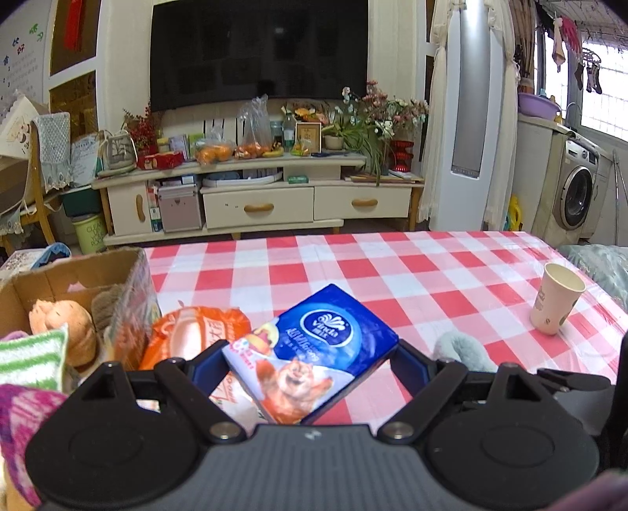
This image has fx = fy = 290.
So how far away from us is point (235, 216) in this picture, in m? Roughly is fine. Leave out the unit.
1.30

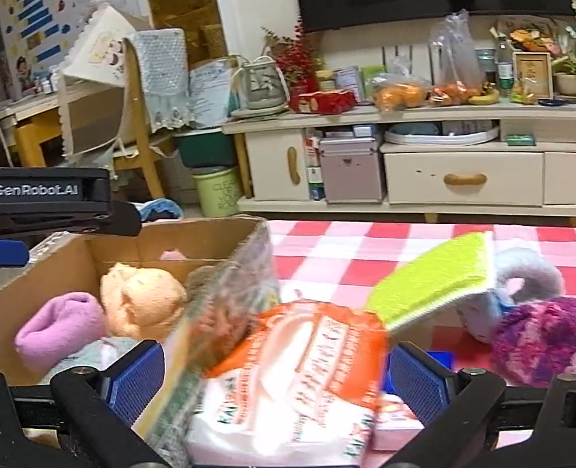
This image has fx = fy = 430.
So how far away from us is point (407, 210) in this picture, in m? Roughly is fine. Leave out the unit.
1.38

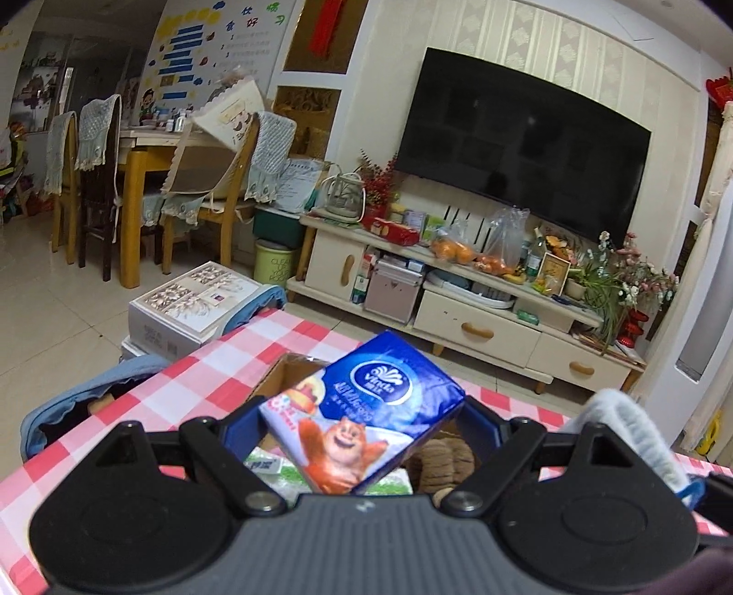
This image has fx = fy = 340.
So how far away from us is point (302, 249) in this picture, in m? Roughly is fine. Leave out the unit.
1.58

